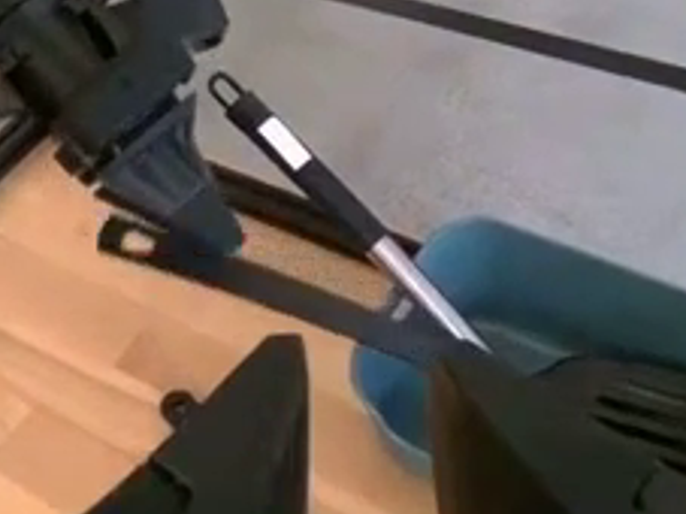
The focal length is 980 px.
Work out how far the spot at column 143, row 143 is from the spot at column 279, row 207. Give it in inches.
9.5 inches
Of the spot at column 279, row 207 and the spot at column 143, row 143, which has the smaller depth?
the spot at column 143, row 143
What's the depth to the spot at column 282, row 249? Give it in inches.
26.6 inches
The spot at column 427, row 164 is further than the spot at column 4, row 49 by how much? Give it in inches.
56.8 inches
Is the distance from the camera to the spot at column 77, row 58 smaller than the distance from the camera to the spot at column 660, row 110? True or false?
true
